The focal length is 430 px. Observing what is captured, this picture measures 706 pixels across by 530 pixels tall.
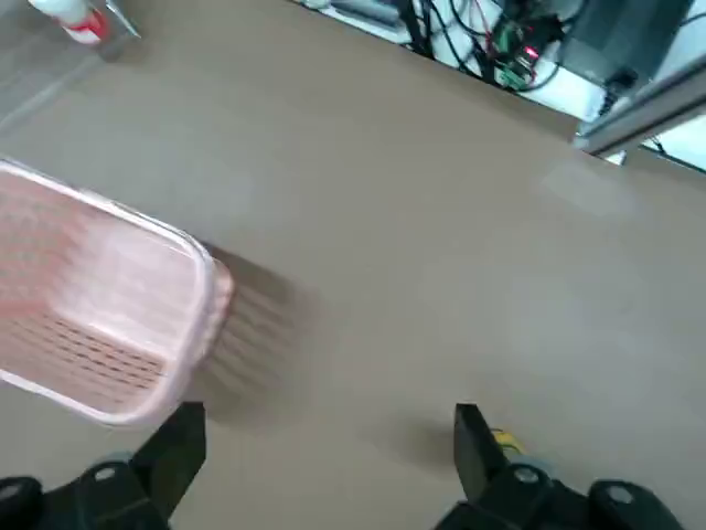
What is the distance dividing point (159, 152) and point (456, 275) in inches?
17.29

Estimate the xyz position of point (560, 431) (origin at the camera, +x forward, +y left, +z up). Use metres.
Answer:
(0.579, -0.281, -0.218)

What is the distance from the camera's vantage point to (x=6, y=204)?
0.47 meters

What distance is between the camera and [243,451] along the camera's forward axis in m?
0.57

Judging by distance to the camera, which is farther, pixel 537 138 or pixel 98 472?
pixel 537 138

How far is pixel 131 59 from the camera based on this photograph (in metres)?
0.59

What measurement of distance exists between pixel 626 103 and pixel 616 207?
5.88 inches

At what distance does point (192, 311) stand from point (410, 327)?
0.29 metres

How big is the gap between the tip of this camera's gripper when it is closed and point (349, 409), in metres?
0.44

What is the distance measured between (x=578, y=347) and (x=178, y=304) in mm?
546

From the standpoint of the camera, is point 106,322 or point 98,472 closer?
point 98,472

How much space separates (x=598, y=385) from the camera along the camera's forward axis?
58.0 cm

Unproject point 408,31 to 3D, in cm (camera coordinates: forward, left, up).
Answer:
(58.8, -7.5, 33.2)

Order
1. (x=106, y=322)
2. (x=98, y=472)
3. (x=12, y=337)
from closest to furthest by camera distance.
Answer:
(x=98, y=472), (x=12, y=337), (x=106, y=322)

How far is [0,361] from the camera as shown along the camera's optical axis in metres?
0.42

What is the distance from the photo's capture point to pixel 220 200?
58.3 cm

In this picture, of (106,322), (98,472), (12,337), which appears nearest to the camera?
(98,472)

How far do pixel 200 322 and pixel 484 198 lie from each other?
15.73 inches

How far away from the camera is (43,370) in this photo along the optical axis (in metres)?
0.44

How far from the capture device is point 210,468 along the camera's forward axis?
0.57 metres

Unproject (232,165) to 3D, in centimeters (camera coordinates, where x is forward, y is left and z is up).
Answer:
(58.4, 16.8, 14.5)

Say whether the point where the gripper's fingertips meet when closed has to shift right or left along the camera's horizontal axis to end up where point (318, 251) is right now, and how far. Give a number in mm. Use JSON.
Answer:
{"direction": "left", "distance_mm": 41}

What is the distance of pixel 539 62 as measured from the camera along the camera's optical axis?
1.927 feet

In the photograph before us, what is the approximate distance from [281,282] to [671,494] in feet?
1.98

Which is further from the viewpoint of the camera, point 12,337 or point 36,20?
point 36,20

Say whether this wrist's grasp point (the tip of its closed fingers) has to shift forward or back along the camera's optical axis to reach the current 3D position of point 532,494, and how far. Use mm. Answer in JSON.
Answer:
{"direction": "back", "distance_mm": 67}

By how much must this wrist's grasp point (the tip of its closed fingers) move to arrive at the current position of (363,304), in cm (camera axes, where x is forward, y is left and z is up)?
(42.4, -2.0, 0.6)
